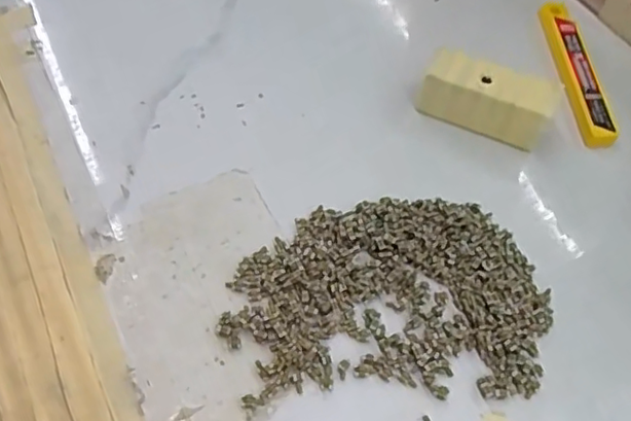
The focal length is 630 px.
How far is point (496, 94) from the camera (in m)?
0.307
